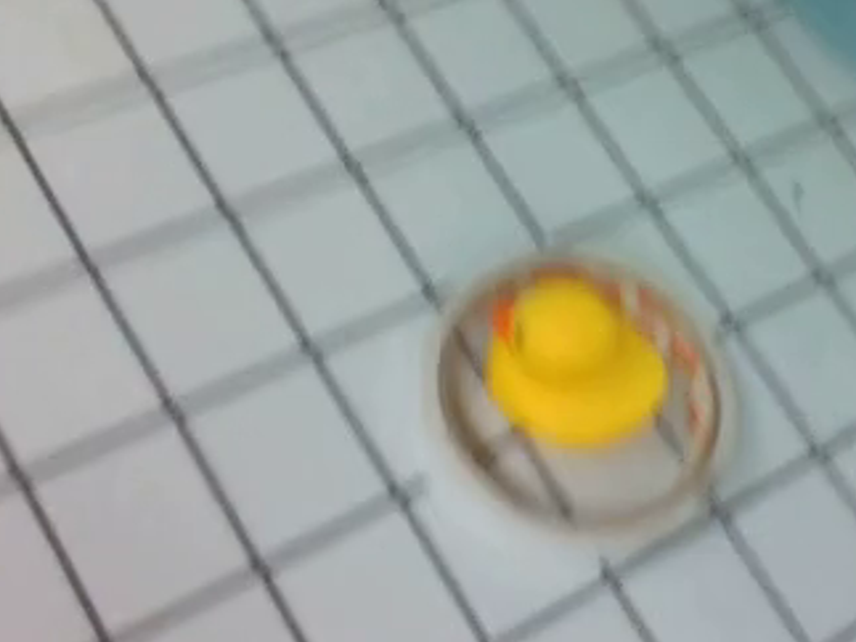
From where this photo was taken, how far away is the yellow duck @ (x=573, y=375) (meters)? 0.435 meters
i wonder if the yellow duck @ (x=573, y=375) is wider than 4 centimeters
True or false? True
